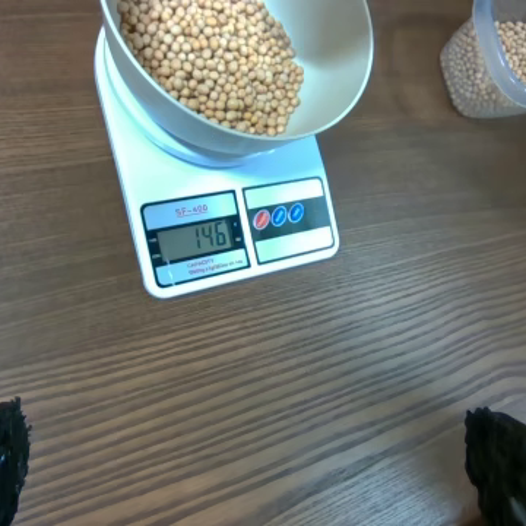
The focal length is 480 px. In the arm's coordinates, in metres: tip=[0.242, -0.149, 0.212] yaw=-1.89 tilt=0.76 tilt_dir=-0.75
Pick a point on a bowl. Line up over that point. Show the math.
Bowl: pixel (342, 81)
Spot straight below the gripper: (125, 387)
Gap right in the picture ~ 0.112 m
Gap up in the picture ~ 0.193 m
Picture right, in the arm's axes = (cos(yaw), sin(yaw)) = (cos(-1.89), sin(-1.89)) = (-0.314, -0.949)
Picture up, in the arm's axes = (-sin(yaw), cos(yaw)) = (0.949, -0.314)
Move = gap right * picture right + gap up * picture up = 0.112 * (-0.314, -0.949) + 0.193 * (0.949, -0.314) = (0.148, -0.167) m
New position = tip + move = (0.242, -0.149) + (0.148, -0.167) = (0.390, -0.316) m
Length of the move = sqrt(0.148**2 + (-0.167)**2) = 0.223 m
Lined up before the move (within 0.02 m)? 0.223 >= 0.02, so no
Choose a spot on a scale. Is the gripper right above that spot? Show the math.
Scale: pixel (292, 219)
Spot straight below the gripper: (125, 387)
Gap right in the picture ~ 0.108 m
Gap up in the picture ~ 0.119 m
Picture right, in the arm's axes = (cos(yaw), sin(yaw)) = (cos(-1.89), sin(-1.89)) = (-0.314, -0.949)
Picture up, in the arm's axes = (-sin(yaw), cos(yaw)) = (0.949, -0.314)
Move = gap right * picture right + gap up * picture up = 0.108 * (-0.314, -0.949) + 0.119 * (0.949, -0.314) = (0.079, -0.140) m
New position = tip + move = (0.242, -0.149) + (0.079, -0.140) = (0.321, -0.289) m
Length of the move = sqrt(0.079**2 + (-0.140)**2) = 0.161 m
Lined up (within 0.02 m)? 0.161 >= 0.02, so no
